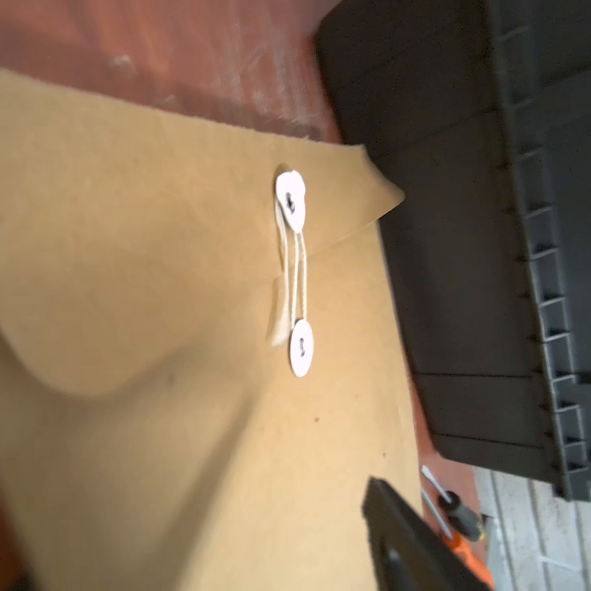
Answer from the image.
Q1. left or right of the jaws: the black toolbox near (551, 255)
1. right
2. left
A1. 1. right

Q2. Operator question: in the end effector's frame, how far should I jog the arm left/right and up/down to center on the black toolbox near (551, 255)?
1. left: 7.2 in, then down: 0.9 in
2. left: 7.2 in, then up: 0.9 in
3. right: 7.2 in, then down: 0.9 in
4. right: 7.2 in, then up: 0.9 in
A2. 4. right: 7.2 in, then up: 0.9 in

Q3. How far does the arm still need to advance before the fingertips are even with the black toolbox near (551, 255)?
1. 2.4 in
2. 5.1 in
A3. 2. 5.1 in

